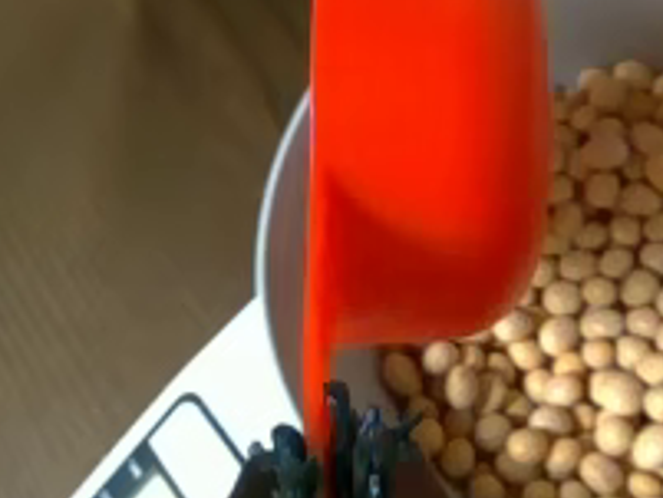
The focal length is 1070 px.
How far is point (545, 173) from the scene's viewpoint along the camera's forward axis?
135 millimetres

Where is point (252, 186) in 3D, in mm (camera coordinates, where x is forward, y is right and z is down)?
(303, -23, -18)

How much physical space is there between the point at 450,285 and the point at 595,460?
0.226ft

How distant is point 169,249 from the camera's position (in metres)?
0.306

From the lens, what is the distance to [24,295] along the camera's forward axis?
0.322m

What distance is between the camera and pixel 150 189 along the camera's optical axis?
31.8 centimetres

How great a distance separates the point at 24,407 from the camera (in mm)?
307

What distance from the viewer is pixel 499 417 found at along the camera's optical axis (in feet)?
0.639

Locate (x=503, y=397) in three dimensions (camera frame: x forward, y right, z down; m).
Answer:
(0.197, 0.031, 0.026)

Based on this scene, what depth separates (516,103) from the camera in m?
0.129

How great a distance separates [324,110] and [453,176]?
0.017m

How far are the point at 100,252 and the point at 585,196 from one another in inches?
6.39

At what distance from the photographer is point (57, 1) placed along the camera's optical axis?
367mm

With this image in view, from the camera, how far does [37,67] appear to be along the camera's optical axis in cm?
35.8

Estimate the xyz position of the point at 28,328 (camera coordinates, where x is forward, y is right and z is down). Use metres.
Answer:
(0.317, -0.090, 0.023)

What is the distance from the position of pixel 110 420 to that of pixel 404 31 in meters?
0.195
